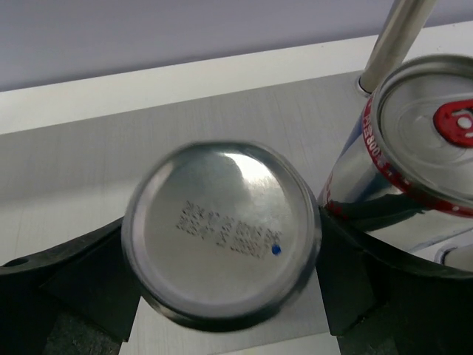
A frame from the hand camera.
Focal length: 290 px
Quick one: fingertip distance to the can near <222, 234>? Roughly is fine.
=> The fingertips are 8 centimetres from the can near <222, 234>.
